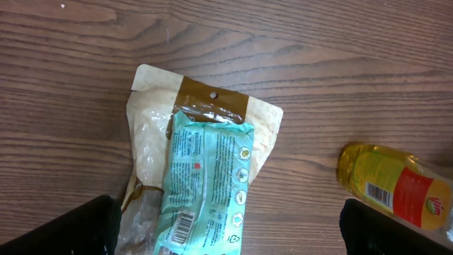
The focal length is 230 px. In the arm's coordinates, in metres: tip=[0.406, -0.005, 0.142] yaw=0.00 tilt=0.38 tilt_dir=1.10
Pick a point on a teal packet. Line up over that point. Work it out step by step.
Teal packet: at (205, 183)
Going straight down, the gripper lands at: (204, 152)
Offset right in the image: about 0.001 m
Offset up in the image: about -0.027 m
Image right, in the arm's axes = (cos(yaw), sin(yaw)) = (cos(0.00), sin(0.00)) = (1.000, 0.000)
Image up, in the arm's axes = (-sin(yaw), cos(yaw)) = (0.000, 1.000)
Move = offset right * image right + offset up * image up = 0.001 * (1.000, 0.000) + (-0.027) * (0.000, 1.000) = (0.001, -0.027) m
Goal = tip + move = (0.406, -0.005) + (0.001, -0.027) = (0.407, -0.032) m
Length of the move = sqrt(0.001^2 + (-0.027)^2) = 0.027 m
Lined up before the move (within 0.02 m)? 0.027 >= 0.02, so no
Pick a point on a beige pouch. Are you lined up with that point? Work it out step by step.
Beige pouch: at (153, 142)
Going straight down, the gripper lands at: (204, 152)
Offset right in the image: about -0.045 m
Offset up in the image: about 0.007 m
Image right, in the arm's axes = (cos(yaw), sin(yaw)) = (cos(0.00), sin(0.00)) = (1.000, 0.000)
Image up, in the arm's axes = (-sin(yaw), cos(yaw)) = (0.000, 1.000)
Move = offset right * image right + offset up * image up = -0.045 * (1.000, 0.000) + 0.007 * (0.000, 1.000) = (-0.045, 0.007) m
Goal = tip + move = (0.406, -0.005) + (-0.045, 0.007) = (0.361, 0.002) m
Length of the move = sqrt((-0.045)^2 + 0.007^2) = 0.046 m
Lined up (within 0.02 m)? 0.046 >= 0.02, so no
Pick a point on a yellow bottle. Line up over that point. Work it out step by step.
Yellow bottle: at (396, 188)
Going straight down, the gripper lands at: (204, 152)
Offset right in the image: about 0.175 m
Offset up in the image: about -0.034 m
Image right, in the arm's axes = (cos(yaw), sin(yaw)) = (cos(0.00), sin(0.00)) = (1.000, 0.000)
Image up, in the arm's axes = (-sin(yaw), cos(yaw)) = (0.000, 1.000)
Move = offset right * image right + offset up * image up = 0.175 * (1.000, 0.000) + (-0.034) * (0.000, 1.000) = (0.175, -0.034) m
Goal = tip + move = (0.406, -0.005) + (0.175, -0.034) = (0.581, -0.039) m
Length of the move = sqrt(0.175^2 + (-0.034)^2) = 0.178 m
Lined up before the move (within 0.02 m)? 0.178 >= 0.02, so no
